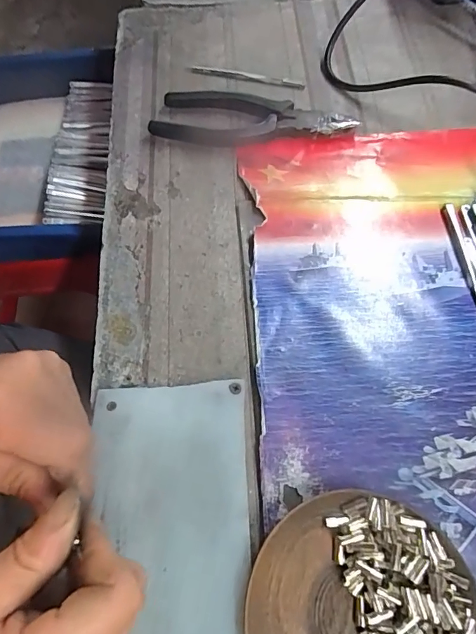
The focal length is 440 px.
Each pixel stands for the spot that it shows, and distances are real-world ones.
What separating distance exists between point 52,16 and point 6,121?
3.134 feet

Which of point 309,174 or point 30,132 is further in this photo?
point 30,132

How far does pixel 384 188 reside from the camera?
0.34 metres

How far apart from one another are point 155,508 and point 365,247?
0.735 ft

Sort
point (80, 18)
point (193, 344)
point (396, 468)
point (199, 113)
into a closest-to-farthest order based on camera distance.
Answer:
1. point (396, 468)
2. point (193, 344)
3. point (199, 113)
4. point (80, 18)

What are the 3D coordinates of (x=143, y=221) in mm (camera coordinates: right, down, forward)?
(-73, -74, 331)

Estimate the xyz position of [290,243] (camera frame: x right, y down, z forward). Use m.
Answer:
(0.039, -0.055, 0.324)

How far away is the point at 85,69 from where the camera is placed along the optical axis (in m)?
0.55

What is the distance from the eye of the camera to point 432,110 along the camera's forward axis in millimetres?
371

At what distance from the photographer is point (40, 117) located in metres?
0.56

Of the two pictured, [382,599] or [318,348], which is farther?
[318,348]

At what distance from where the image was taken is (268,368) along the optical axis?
0.943 ft

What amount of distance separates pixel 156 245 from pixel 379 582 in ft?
0.81

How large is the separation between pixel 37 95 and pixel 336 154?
17.71 inches

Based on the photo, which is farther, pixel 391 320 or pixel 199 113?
pixel 199 113

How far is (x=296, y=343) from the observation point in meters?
0.30

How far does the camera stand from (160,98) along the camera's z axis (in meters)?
0.37

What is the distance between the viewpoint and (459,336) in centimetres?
30.1

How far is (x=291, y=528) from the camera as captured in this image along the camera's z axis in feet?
0.80

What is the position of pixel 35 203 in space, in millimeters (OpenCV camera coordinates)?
(-255, -143, 530)

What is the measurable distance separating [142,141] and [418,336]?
0.26 meters

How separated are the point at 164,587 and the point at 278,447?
0.10 meters

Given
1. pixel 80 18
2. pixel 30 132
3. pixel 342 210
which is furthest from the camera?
pixel 80 18
